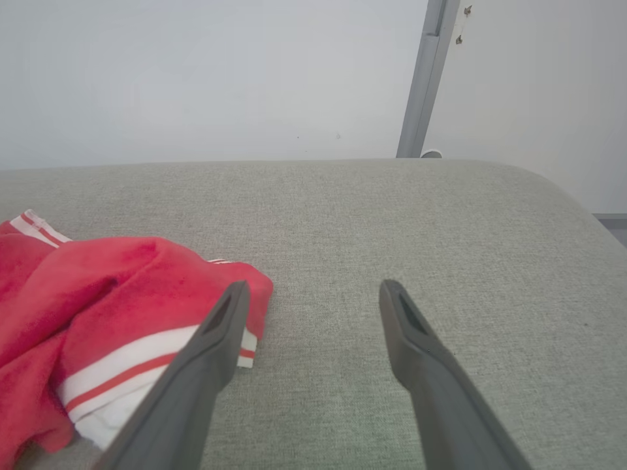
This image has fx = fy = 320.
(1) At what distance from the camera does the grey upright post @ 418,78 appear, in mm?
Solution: Approximately 517 millimeters.
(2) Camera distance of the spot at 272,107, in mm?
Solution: I'd estimate 486 millimeters.
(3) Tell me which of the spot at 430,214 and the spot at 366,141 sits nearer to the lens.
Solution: The spot at 430,214, I think.
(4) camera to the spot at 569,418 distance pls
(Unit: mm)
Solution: Approximately 165 millimeters.
